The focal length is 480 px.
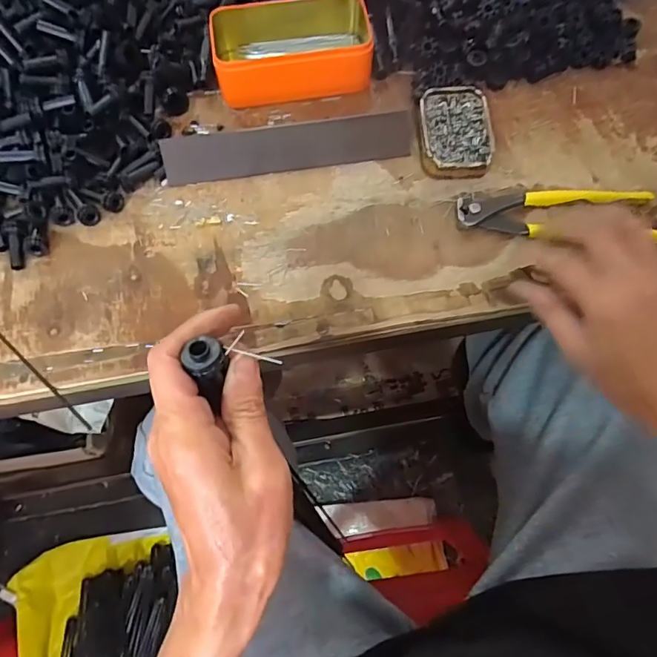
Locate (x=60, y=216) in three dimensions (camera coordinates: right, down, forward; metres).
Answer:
(-0.226, -0.095, 0.408)

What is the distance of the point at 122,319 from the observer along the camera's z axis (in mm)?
387

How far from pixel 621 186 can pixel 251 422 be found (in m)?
0.392

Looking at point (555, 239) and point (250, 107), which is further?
point (250, 107)

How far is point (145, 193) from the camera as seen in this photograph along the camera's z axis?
1.399 ft

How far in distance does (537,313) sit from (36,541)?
3.513 feet

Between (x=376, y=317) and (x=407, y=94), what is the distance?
0.229 m

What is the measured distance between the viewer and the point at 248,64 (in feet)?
1.430

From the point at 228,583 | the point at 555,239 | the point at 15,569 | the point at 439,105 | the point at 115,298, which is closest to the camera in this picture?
the point at 228,583

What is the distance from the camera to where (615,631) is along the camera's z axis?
398 millimetres

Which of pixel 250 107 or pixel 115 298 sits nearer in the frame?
pixel 115 298

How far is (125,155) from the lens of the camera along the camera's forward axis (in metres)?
0.426

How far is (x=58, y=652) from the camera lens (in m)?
0.911

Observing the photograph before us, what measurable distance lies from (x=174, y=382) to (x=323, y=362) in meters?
0.897

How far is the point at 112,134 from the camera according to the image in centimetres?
43.5

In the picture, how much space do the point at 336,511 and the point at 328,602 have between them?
61.1 cm

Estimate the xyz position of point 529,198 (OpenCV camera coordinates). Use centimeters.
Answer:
(17.0, -11.0, 40.9)

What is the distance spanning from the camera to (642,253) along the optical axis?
313 millimetres

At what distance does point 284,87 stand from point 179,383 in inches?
13.43

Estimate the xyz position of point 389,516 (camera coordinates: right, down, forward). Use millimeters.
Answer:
(124, 382, 984)

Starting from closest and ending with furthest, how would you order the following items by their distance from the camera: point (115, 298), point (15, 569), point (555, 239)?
point (555, 239)
point (115, 298)
point (15, 569)

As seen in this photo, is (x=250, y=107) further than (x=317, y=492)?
No

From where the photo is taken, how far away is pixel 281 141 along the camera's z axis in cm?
43.2
